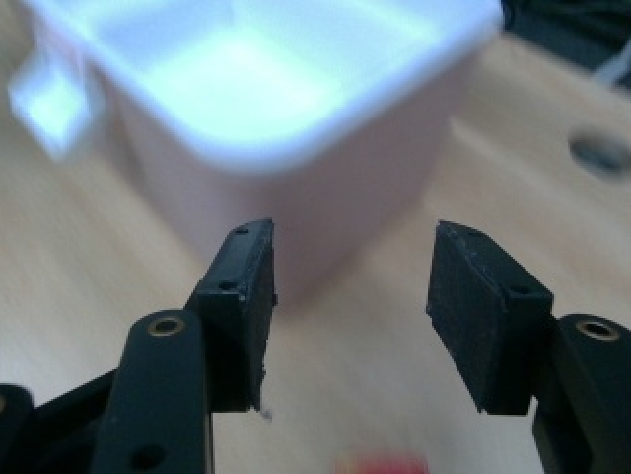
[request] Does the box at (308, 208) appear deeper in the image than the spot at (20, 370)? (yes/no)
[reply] no
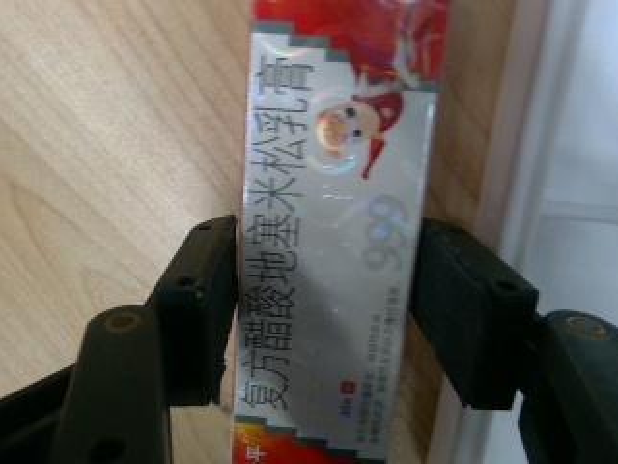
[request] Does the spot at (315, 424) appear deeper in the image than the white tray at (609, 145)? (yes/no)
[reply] no
